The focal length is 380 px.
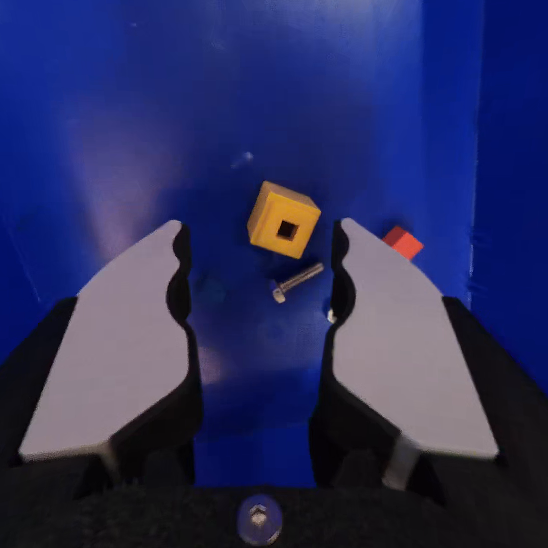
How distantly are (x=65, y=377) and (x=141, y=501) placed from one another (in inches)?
1.24

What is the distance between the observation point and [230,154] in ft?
0.46

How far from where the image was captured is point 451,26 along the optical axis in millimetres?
132

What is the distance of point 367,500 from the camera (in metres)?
0.05

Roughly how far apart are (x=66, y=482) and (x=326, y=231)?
12.3 cm

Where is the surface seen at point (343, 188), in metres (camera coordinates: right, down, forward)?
(0.027, -0.035, 0.151)

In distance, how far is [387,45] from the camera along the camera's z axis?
0.13 metres

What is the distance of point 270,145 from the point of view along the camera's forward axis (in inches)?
5.56

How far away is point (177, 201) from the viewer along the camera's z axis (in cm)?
14.5

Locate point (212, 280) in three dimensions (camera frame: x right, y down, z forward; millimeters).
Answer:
(-26, 2, 160)

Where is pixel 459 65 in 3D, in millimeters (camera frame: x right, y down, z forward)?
(68, -78, 138)

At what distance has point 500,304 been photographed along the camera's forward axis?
161 mm

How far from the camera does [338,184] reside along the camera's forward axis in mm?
150

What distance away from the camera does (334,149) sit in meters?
0.14
